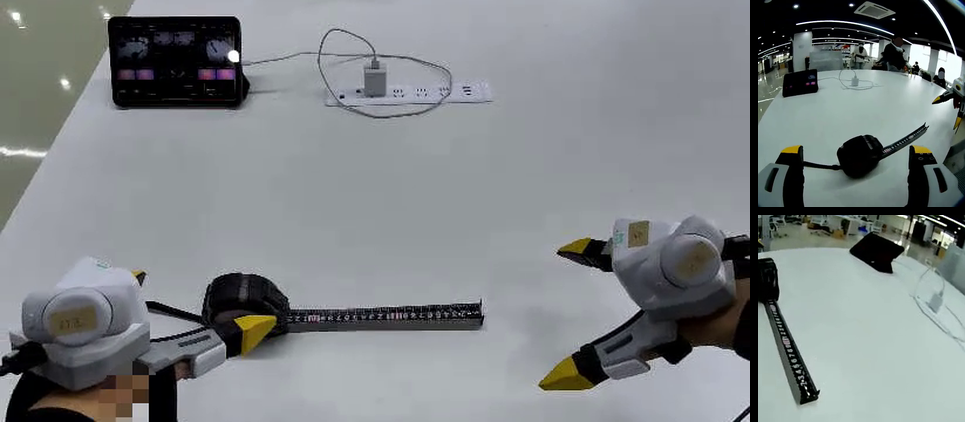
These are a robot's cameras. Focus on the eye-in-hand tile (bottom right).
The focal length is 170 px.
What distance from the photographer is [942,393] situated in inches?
10.22

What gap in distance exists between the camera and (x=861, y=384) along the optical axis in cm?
22.5

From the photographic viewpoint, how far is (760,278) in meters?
0.304

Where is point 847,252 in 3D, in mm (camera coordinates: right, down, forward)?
(-41, -273, 670)

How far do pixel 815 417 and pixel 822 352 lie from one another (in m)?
0.101

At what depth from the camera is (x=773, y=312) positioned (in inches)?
11.15

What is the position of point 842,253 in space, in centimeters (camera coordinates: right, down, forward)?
(-5.9, -26.0, 64.4)

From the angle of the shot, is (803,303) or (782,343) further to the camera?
(803,303)

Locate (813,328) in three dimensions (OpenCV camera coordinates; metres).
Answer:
(-0.080, 0.017, 0.279)

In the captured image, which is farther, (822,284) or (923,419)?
(822,284)

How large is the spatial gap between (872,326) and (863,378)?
117 millimetres

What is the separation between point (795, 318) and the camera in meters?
0.286

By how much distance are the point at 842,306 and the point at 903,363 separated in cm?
16.3

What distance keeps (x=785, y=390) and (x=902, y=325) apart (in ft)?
0.883

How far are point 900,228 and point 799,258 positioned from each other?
5.601 m

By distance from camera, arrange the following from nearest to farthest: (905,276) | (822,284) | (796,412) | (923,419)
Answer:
(796,412)
(923,419)
(822,284)
(905,276)

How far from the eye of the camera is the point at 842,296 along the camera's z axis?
382 mm

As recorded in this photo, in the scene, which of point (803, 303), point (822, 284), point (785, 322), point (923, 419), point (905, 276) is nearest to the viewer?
point (923, 419)

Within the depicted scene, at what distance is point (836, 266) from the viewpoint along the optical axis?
1.667ft

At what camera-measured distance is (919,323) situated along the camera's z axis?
0.393 m

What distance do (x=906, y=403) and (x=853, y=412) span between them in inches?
3.35

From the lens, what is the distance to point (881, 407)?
20.8 centimetres

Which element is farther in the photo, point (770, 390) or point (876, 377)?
point (876, 377)
